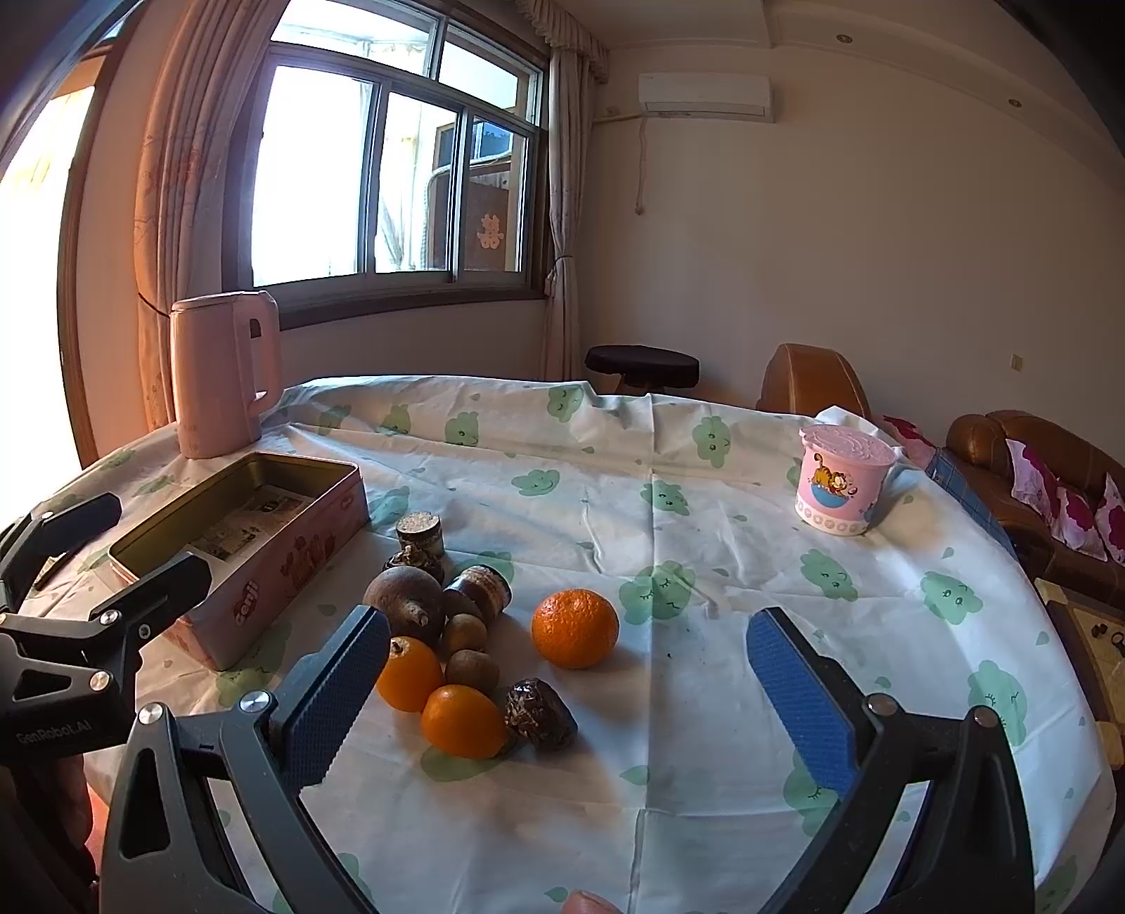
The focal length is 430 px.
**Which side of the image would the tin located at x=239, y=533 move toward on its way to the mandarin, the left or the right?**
right

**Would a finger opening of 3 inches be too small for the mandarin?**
no

